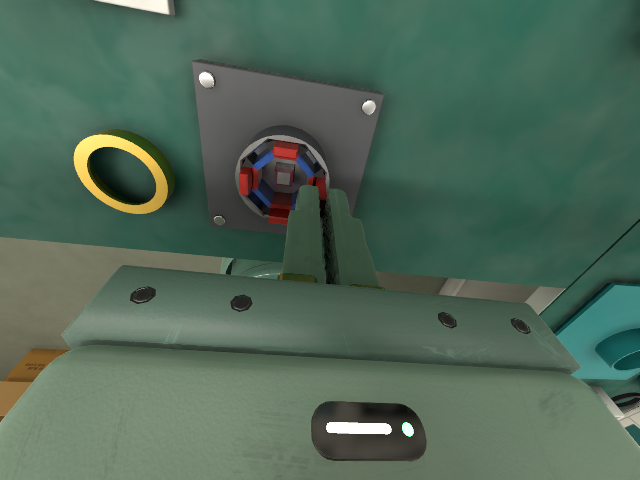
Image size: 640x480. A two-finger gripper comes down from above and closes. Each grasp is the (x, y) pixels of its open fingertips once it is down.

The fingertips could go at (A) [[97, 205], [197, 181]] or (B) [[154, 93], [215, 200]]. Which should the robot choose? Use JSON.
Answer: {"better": "A", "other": "misses"}

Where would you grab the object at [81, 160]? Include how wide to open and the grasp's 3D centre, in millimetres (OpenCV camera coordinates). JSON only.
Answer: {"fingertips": [[74, 119], [175, 213]], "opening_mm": 81, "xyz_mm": [-137, -49, 189]}

